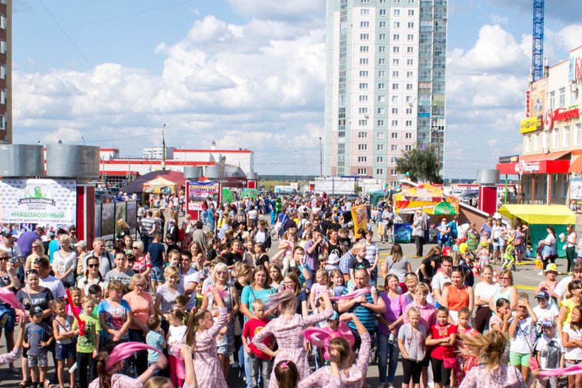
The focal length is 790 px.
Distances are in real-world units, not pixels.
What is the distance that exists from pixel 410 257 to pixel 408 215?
5.66m

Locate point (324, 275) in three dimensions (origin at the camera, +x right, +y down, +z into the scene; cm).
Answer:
(45, 108, 1031)

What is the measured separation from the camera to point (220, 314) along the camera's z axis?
9000 millimetres

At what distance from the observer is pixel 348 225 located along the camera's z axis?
97.2 ft

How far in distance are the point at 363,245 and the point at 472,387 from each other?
30.7 feet

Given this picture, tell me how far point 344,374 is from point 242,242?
10.6 meters

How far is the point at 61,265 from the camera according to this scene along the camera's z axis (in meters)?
13.5

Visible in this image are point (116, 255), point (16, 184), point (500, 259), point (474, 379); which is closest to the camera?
point (474, 379)

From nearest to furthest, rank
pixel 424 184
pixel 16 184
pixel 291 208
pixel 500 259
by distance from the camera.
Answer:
pixel 16 184, pixel 500 259, pixel 424 184, pixel 291 208

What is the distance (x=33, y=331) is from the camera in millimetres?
9805

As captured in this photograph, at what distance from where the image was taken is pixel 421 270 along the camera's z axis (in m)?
12.9

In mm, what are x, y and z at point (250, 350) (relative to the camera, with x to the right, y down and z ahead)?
(-493, 1902, 9470)

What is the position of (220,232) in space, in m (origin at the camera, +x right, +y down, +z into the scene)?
(-2.06, 1.12, 22.97)

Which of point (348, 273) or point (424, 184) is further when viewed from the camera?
point (424, 184)

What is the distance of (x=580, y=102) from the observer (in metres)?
51.3

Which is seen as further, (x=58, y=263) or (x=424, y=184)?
(x=424, y=184)

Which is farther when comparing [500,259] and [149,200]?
[149,200]

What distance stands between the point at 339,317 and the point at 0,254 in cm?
715

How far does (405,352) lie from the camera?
9269 mm

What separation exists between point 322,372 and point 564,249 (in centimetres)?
1817

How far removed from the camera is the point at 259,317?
9468 millimetres

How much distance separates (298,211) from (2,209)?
19.4 metres

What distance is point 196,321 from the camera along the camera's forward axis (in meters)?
7.92
